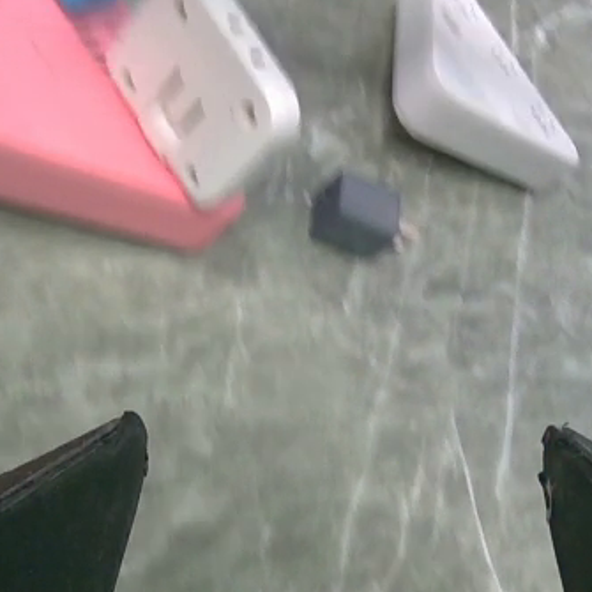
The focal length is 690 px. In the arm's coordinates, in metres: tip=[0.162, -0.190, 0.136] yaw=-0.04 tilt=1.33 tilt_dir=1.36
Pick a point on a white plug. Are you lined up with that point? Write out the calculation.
White plug: at (204, 89)
Spot straight below the gripper: (140, 515)
Error right in the picture ≈ -0.023 m, after correcting for the viewing angle (in raw pixels, the point is right of the landing spot)
Error up in the picture ≈ 0.127 m
Picture right, in the arm's axes = (cos(yaw), sin(yaw)) = (cos(-0.04), sin(-0.04)) = (0.999, -0.040)
Picture up, in the arm's axes = (-sin(yaw), cos(yaw)) = (0.040, 0.999)
Move = error right × picture right + error up × picture up = -0.023 × (0.999, -0.040) + 0.127 × (0.040, 0.999) = (-0.018, 0.128) m
New position = tip + move = (0.162, -0.190) + (-0.018, 0.128) = (0.144, -0.062) m
Distance to move = √((-0.018)² + 0.128²) = 0.129 m
Lined up (within 0.02 m)? 0.129 ≥ 0.02, so no
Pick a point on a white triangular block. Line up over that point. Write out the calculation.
White triangular block: at (478, 78)
Spot straight below the gripper: (140, 515)
Error right in the picture ≈ 0.130 m
Error up in the picture ≈ 0.238 m
Picture right, in the arm's axes = (cos(yaw), sin(yaw)) = (cos(-0.04), sin(-0.04)) = (0.999, -0.040)
Picture up, in the arm's axes = (-sin(yaw), cos(yaw)) = (0.040, 0.999)
Move = error right × picture right + error up × picture up = 0.130 × (0.999, -0.040) + 0.238 × (0.040, 0.999) = (0.139, 0.233) m
New position = tip + move = (0.162, -0.190) + (0.139, 0.233) = (0.301, 0.043) m
Distance to move = √(0.139² + 0.233²) = 0.271 m
Lined up before the move (within 0.02 m)? 0.271 ≥ 0.02, so no
